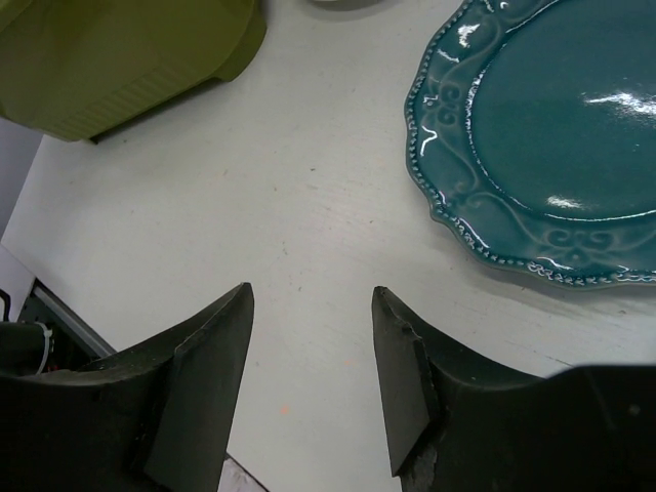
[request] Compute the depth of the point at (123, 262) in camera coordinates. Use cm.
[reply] 42.7 cm
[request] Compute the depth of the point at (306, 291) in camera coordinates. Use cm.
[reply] 29.1 cm
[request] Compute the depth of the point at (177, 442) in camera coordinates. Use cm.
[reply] 7.6 cm
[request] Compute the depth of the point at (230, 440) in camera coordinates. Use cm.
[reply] 29.8 cm
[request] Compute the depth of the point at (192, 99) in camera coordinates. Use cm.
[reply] 42.6 cm
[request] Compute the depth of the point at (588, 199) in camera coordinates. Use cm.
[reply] 20.0 cm
